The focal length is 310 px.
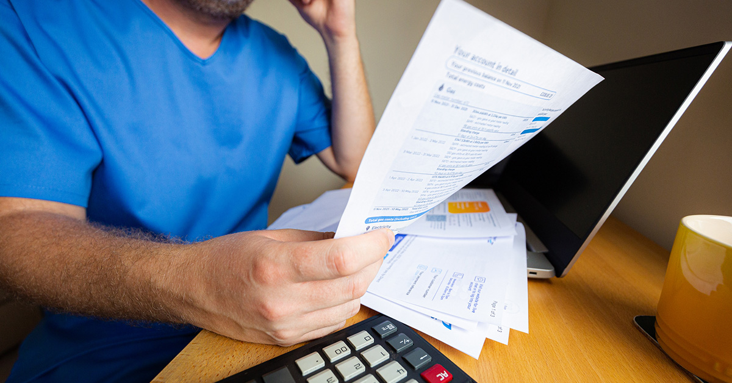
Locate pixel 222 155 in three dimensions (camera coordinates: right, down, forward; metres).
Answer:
(-0.30, -0.07, 0.65)

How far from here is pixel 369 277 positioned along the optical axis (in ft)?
0.96

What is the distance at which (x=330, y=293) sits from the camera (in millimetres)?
279

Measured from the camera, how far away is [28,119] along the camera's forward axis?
42 centimetres

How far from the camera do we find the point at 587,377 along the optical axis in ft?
0.93

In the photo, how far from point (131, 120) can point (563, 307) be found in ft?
2.33

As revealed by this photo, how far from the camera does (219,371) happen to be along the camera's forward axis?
26 centimetres

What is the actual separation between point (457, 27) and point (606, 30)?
0.76m

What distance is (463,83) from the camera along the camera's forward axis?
23 centimetres

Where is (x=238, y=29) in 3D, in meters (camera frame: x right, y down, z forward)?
(-0.30, -0.38, 0.73)

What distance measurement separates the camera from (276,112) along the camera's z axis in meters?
0.75

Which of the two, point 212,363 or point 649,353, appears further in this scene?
point 649,353

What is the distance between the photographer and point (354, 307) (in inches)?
12.2

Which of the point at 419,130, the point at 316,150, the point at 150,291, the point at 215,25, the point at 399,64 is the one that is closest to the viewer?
the point at 419,130

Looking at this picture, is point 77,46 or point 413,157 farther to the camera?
point 77,46

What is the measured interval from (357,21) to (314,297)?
3.93 feet

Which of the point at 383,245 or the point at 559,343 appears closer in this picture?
the point at 383,245

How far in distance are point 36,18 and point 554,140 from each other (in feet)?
2.78

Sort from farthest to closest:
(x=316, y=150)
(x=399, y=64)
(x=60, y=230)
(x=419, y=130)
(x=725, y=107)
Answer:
(x=399, y=64), (x=316, y=150), (x=725, y=107), (x=60, y=230), (x=419, y=130)

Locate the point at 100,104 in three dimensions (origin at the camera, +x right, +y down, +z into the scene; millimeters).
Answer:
(-425, -139, 501)

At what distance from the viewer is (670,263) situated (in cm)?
31

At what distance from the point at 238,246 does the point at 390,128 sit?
0.58 feet

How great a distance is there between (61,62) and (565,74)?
2.21ft
